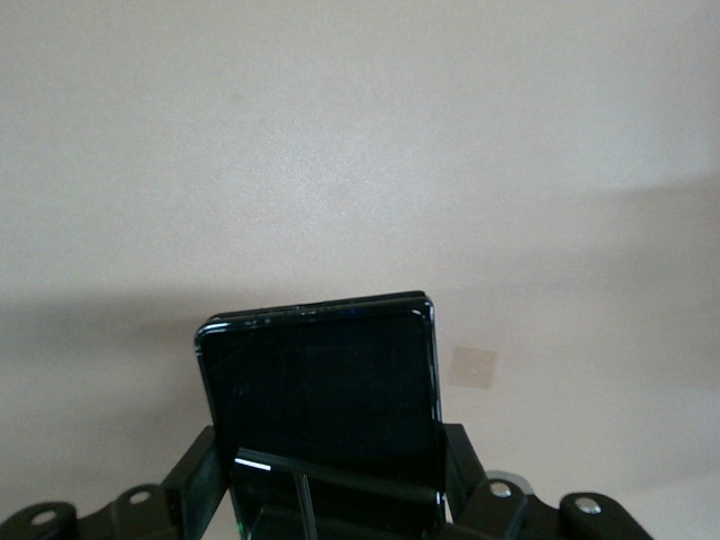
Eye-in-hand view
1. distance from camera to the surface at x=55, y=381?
About 20.6 cm from the camera.
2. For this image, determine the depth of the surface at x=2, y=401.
Depth: 20.1 cm.
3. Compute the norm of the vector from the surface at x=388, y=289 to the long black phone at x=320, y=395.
About 11.9 cm, straight-line.
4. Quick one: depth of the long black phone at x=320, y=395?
The long black phone at x=320, y=395 sits about 13.5 cm away.
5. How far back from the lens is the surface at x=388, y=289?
I'd say 24.7 cm.
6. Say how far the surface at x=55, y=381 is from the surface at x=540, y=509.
That's roughly 21.5 cm.
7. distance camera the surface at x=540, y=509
The camera is 10.8 cm from the surface at x=540, y=509.
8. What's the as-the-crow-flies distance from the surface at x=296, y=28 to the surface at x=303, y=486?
Around 21.4 cm.
